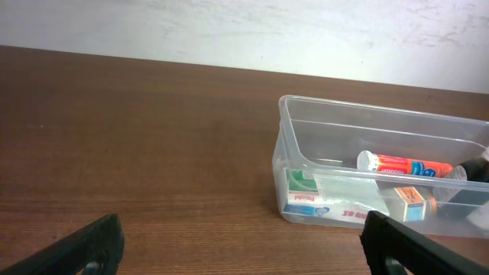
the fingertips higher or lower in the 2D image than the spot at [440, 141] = Lower.
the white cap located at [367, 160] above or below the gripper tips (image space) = Above.
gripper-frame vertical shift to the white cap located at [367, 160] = Down by 111 mm.
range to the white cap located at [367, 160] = 353 mm.
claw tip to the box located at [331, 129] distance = 273 mm.
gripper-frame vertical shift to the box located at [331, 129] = Down by 66 mm.
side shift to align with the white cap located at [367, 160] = Right by 175 mm.
